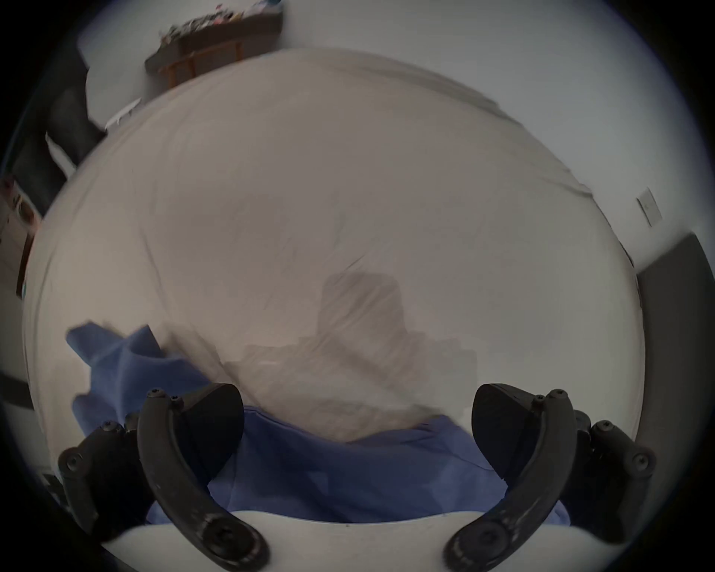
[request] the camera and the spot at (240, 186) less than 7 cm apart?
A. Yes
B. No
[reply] B
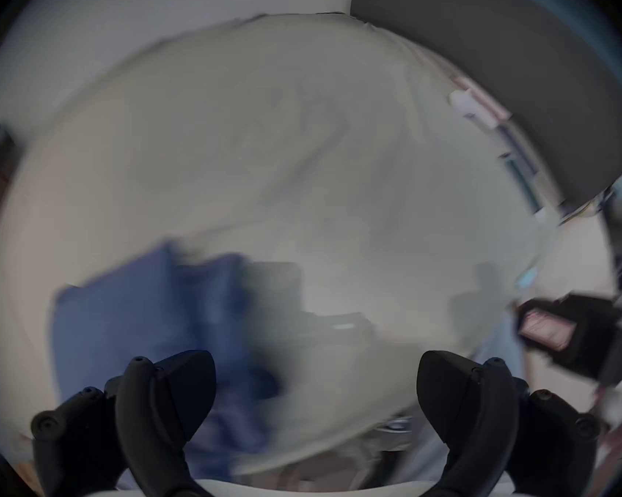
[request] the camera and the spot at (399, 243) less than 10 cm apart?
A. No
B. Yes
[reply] A
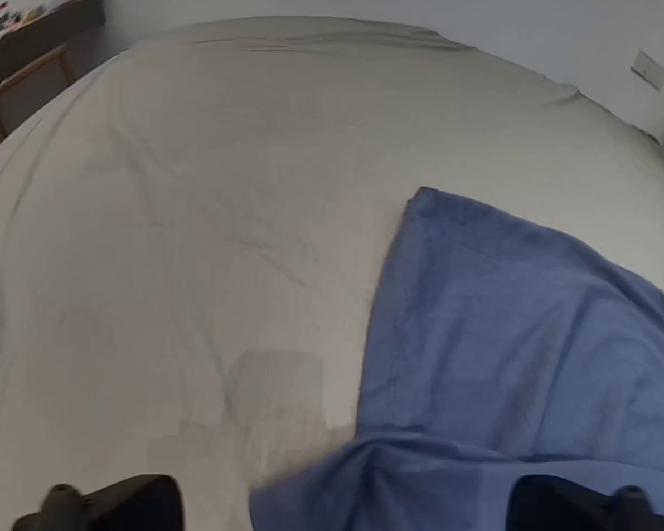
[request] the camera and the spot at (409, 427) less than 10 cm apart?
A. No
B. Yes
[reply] A
